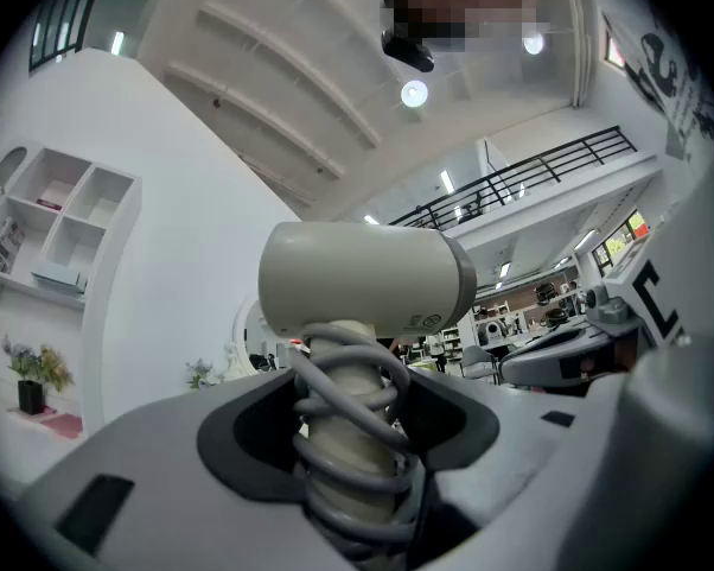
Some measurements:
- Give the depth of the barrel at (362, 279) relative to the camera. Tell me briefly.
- Roughly 0.3 feet from the viewpoint.
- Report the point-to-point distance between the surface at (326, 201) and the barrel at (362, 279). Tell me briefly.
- 18.4 feet
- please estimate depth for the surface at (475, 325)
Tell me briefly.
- Approximately 8.6 feet.
